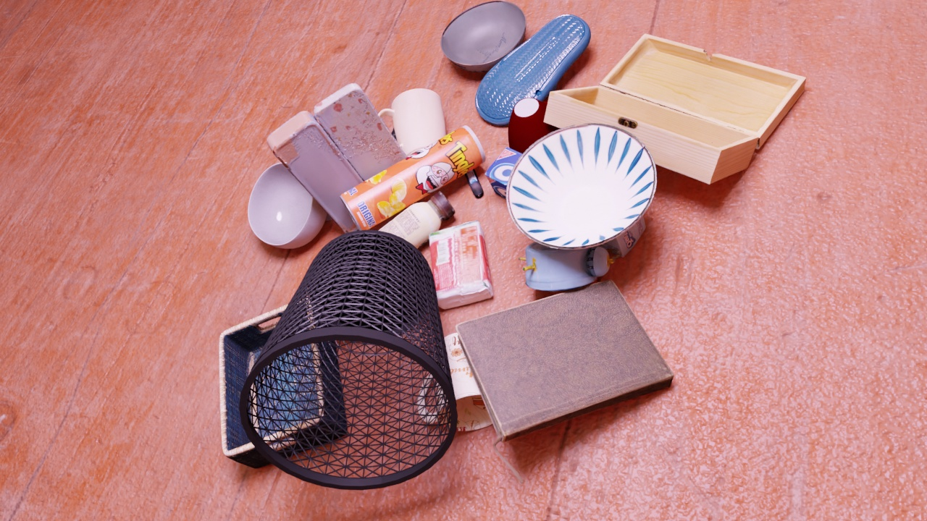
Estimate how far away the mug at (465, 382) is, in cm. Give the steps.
Edge pixels: (457, 332), (471, 431)
True size across the line of sight ~ 12.1 cm
Size in the image = sqrt((471 - 457)**2 + (431 - 332)**2) = 100 px
Focal length ~ 660 px
Distance = focal length * true size / size in the image = 660 * 12.1 / 100 = 79.9 cm
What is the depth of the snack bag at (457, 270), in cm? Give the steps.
Edge pixels: (452, 226), (466, 305)
True size across the line of sight ~ 10.9 cm
Size in the image = sqrt((466 - 452)**2 + (305 - 226)**2) = 80 px
Distance = focal length * true size / size in the image = 660 * 10.9 / 80 = 89.9 cm
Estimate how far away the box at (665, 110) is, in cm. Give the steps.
Edge pixels: (554, 91), (761, 147)
True size across the line of sight ~ 29.2 cm
Size in the image = sqrt((761 - 554)**2 + (147 - 91)**2) = 214 px
Distance = focal length * true size / size in the image = 660 * 29.2 / 214 = 90.1 cm
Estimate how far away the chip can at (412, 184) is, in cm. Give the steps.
Edge pixels: (350, 214), (479, 141)
True size across the line of sight ~ 21.6 cm
Size in the image = sqrt((479 - 350)**2 + (214 - 141)**2) = 148 px
Distance = focal length * true size / size in the image = 660 * 21.6 / 148 = 96.3 cm
